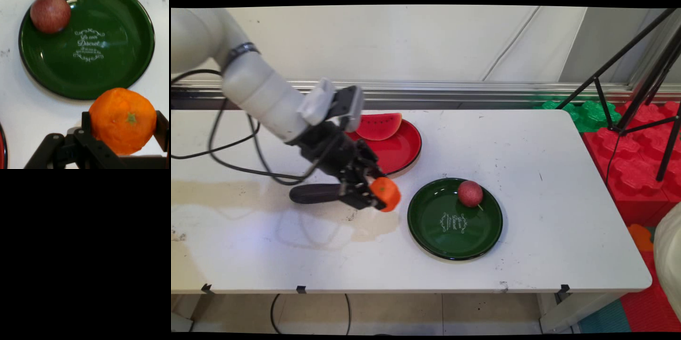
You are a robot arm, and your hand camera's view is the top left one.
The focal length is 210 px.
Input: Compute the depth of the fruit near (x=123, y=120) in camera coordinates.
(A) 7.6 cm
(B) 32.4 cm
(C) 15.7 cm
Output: C
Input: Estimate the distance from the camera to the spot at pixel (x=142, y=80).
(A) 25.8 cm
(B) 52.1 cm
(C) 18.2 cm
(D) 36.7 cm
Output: D
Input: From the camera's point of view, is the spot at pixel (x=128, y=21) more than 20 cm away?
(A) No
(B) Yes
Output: B
